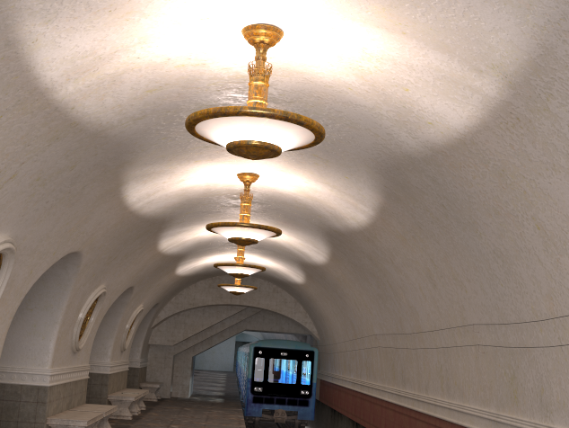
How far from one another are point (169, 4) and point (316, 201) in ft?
20.6

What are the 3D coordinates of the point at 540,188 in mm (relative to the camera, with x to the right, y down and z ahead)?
(1923, -191, 6001)

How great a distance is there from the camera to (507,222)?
694cm

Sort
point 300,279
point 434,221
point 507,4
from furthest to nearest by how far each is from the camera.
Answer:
1. point 300,279
2. point 434,221
3. point 507,4

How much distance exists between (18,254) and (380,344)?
27.1 feet

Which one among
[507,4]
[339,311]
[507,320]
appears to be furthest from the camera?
[339,311]

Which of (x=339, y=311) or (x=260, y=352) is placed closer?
(x=339, y=311)

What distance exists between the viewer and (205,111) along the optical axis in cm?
536

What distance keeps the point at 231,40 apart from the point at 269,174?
4.54 metres

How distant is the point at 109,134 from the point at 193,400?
19.1 metres

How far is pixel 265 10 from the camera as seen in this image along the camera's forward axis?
550 cm

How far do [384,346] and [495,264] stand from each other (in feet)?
23.3

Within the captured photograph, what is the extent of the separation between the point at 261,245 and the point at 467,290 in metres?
8.89

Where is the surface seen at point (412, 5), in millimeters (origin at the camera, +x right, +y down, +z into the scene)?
(794, -1289, 4995)

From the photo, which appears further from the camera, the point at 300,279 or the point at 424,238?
the point at 300,279

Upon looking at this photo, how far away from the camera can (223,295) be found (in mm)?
24628

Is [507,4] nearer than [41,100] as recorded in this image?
Yes

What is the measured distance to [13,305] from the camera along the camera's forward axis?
9.13 metres

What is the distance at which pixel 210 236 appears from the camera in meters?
16.0

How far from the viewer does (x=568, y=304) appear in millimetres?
6482

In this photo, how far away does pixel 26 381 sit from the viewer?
11.7 metres

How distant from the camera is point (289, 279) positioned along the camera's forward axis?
21428 millimetres

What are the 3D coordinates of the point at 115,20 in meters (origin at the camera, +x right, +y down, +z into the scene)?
(-1.12, -1.28, 5.31)
